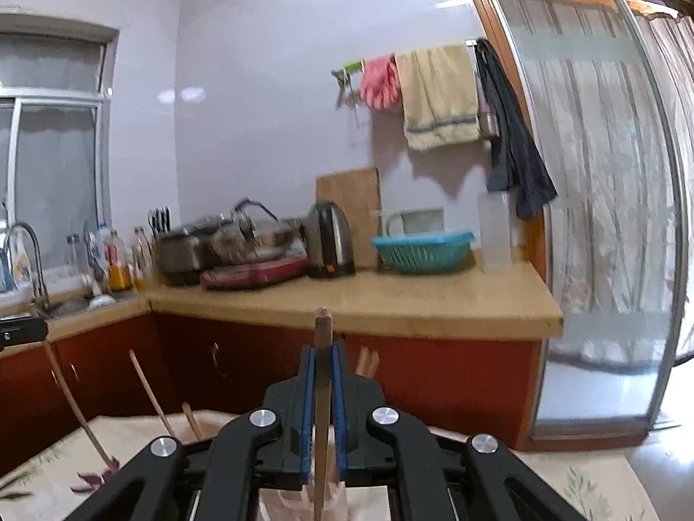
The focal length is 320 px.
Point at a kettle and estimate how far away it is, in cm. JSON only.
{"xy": [325, 232], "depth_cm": 92.3}
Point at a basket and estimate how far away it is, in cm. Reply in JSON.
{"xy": [421, 254], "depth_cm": 81.0}
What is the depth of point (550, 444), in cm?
99.5
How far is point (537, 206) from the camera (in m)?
0.771
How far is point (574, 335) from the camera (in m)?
1.003
